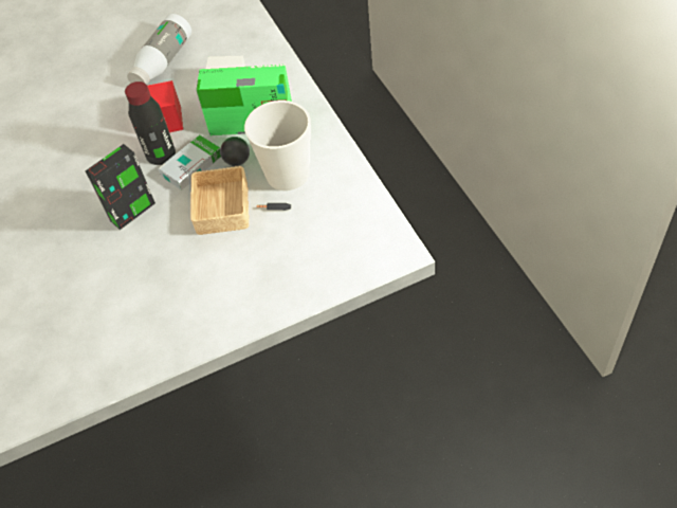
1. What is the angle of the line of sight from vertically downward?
Approximately 36°.
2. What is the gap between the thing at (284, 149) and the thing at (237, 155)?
Approximately 0.024 m.
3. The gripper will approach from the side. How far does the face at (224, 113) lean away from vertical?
Approximately 0°.
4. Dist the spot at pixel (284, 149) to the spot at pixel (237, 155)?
Approximately 0.107 m.
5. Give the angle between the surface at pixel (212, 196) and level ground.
Approximately 0°.
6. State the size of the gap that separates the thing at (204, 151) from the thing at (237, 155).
Approximately 0.005 m.
